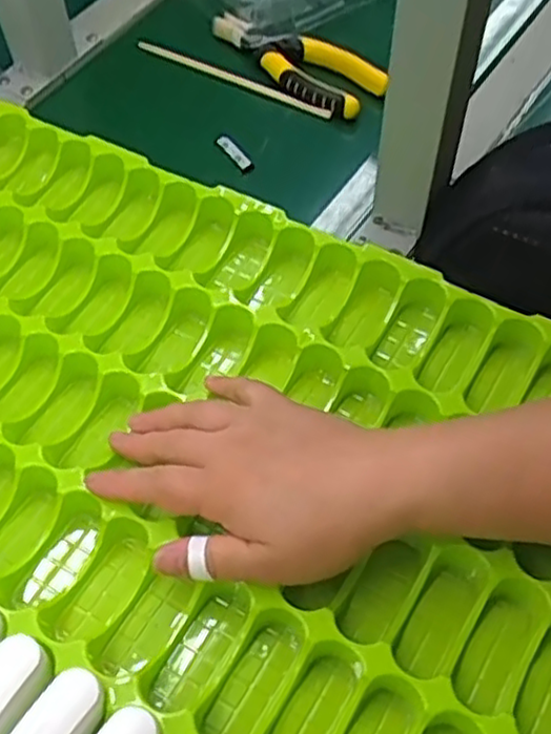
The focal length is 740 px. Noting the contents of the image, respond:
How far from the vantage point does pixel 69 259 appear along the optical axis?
50.4 centimetres

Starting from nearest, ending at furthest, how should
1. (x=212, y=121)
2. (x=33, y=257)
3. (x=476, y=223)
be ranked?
(x=476, y=223)
(x=33, y=257)
(x=212, y=121)

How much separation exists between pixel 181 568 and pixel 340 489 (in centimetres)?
9.0

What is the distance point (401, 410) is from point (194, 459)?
13.4cm

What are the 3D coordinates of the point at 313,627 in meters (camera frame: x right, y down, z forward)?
(0.019, 0.126, 0.345)

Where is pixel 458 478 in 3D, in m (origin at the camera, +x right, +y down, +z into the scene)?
(0.082, 0.050, 0.328)

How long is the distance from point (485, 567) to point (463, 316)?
6.66 inches

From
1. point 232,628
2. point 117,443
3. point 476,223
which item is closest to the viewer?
point 232,628

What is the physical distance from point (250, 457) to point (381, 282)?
18.1cm

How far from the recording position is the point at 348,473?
0.340 metres

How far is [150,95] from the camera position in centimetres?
67.6

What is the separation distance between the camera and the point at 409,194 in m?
0.506

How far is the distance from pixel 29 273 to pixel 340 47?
30.4cm

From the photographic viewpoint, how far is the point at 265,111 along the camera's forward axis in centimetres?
62.6

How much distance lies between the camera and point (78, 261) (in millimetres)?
501

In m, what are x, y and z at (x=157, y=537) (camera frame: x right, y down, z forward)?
(-0.062, 0.089, 0.374)

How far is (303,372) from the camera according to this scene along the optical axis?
46.1 cm

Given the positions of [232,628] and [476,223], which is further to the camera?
[476,223]

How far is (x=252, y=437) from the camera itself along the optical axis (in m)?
0.373

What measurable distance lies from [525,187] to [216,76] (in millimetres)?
295

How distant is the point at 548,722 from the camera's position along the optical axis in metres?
0.344

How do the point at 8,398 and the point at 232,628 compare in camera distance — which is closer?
the point at 232,628

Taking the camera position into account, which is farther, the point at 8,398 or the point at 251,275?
the point at 251,275
